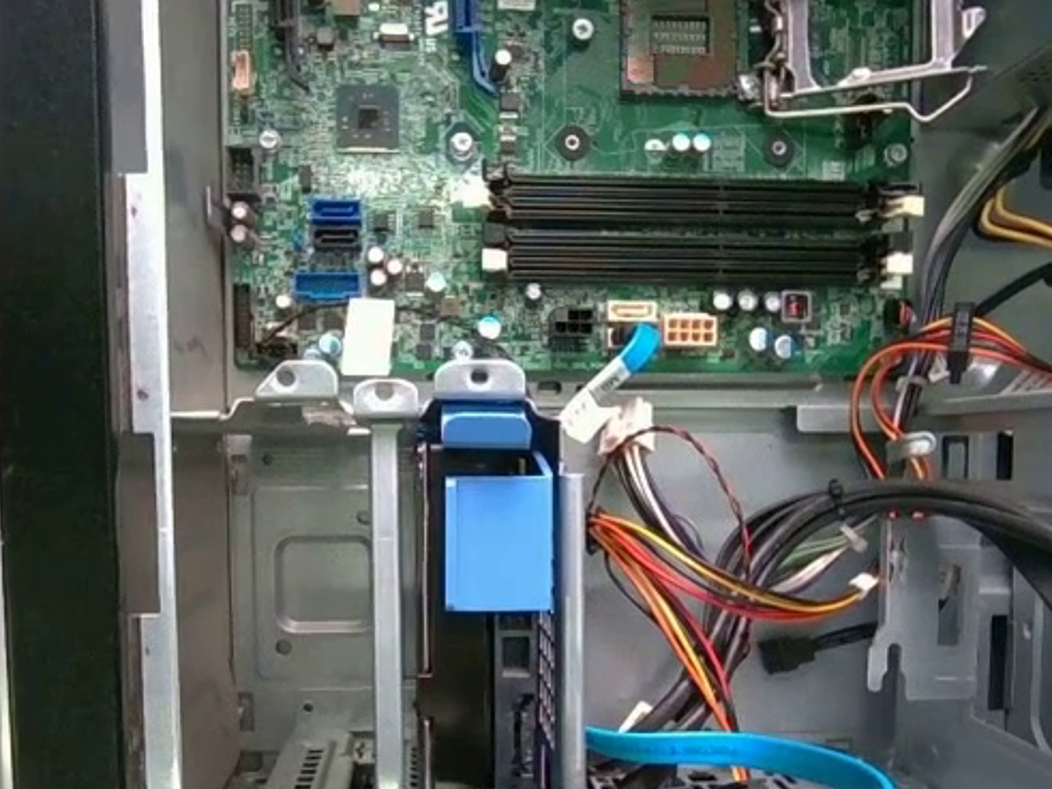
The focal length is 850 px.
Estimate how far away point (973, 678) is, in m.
0.28
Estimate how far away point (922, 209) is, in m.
0.29
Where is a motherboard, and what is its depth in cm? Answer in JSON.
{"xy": [532, 161], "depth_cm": 29.7}
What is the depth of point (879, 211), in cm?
29.4
